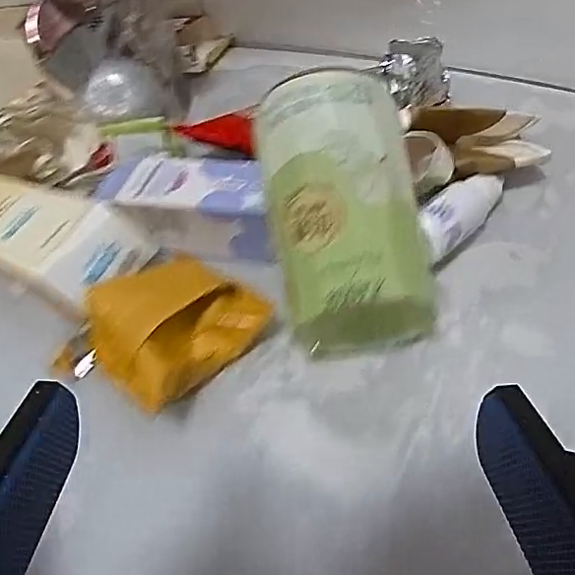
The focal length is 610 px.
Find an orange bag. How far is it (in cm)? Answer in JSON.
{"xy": [173, 341], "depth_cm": 24.9}
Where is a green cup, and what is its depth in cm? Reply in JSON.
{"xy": [341, 213], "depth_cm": 22.4}
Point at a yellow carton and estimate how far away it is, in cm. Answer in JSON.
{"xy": [50, 239], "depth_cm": 29.0}
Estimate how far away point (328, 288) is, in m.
0.219
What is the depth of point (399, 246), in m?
0.220
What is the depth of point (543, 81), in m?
0.367
